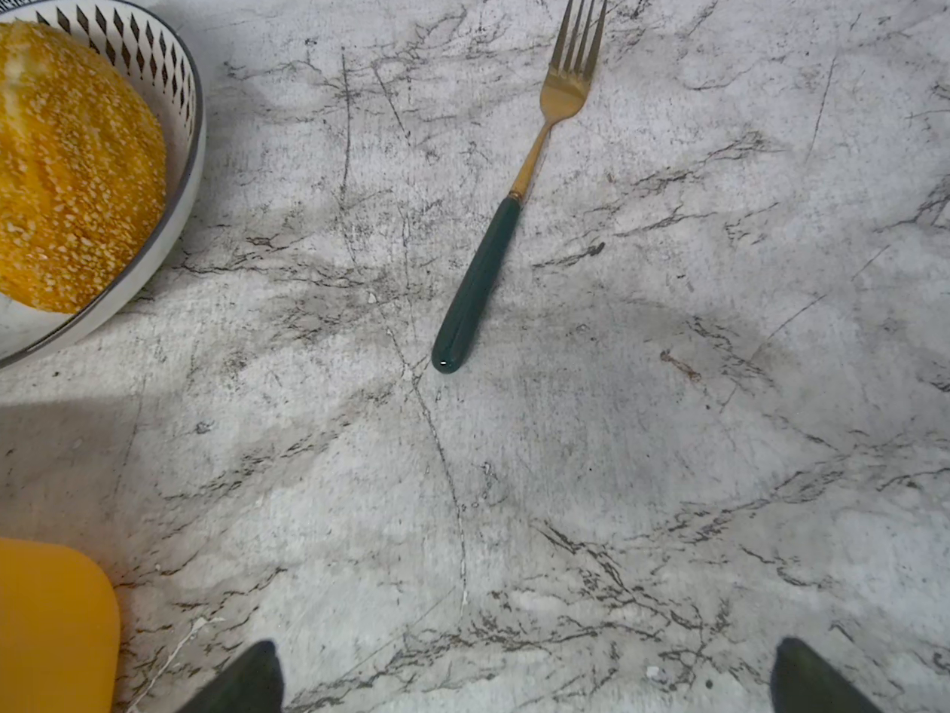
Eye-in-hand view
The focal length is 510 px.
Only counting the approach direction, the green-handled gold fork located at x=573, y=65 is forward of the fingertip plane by 9.7 inches.
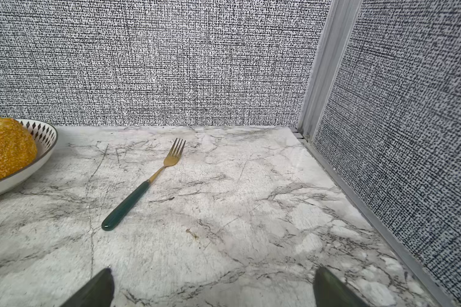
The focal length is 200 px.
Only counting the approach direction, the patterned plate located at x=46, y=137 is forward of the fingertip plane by 10.5 inches.
